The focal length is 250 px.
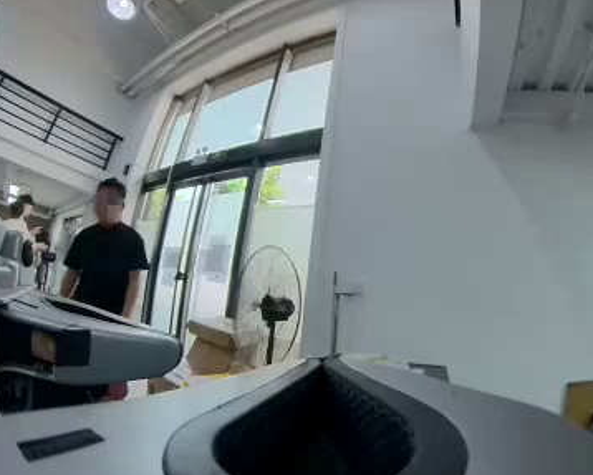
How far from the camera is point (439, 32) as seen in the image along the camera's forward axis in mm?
1622

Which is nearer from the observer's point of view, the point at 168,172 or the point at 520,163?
the point at 520,163

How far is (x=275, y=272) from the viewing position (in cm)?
215.8

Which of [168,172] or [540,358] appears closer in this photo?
[540,358]

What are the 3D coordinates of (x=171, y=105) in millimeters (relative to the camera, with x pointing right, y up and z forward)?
(-2259, 2299, 3976)

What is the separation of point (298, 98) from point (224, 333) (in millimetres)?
2444

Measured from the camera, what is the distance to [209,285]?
2.606 metres

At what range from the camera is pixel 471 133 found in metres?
1.373

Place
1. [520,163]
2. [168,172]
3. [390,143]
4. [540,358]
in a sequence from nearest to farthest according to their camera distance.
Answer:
[540,358] → [520,163] → [390,143] → [168,172]

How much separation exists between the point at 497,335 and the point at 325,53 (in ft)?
10.764

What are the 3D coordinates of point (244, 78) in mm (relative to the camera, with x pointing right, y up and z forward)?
(-797, 2256, 3237)

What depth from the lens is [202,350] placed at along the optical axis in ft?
6.067

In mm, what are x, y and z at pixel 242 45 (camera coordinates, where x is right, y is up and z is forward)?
(-817, 2638, 2971)

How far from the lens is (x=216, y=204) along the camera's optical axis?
2.835 m

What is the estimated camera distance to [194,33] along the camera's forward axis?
115.01 inches

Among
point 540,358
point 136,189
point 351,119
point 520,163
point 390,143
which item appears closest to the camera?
point 540,358

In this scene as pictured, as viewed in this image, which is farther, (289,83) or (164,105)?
(164,105)

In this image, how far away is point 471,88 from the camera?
1164 mm

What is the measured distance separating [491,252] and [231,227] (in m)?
2.315

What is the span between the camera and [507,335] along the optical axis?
106.3cm

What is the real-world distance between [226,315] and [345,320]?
130.1 centimetres

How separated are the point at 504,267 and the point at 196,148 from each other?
3635mm

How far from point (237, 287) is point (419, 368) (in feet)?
5.961
